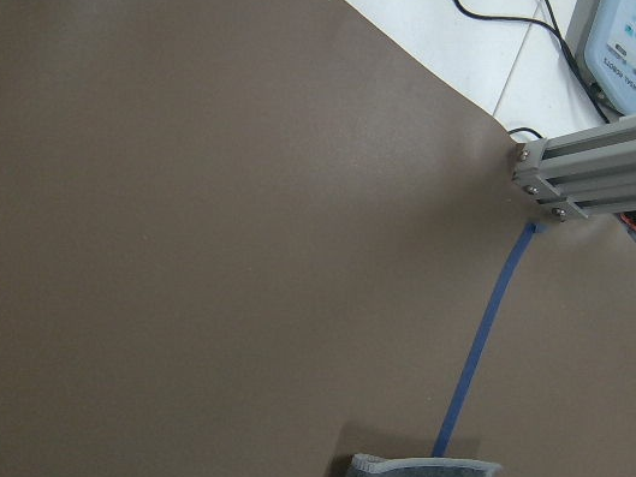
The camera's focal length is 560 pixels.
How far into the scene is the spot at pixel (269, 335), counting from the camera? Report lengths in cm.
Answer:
32.9
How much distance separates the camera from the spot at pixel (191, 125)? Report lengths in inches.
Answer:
12.4
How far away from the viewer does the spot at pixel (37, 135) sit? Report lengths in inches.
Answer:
11.0
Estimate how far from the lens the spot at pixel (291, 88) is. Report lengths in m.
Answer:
0.344
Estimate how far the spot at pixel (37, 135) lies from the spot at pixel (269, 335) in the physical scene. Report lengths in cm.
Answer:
16.5
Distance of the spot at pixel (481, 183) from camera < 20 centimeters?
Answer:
no
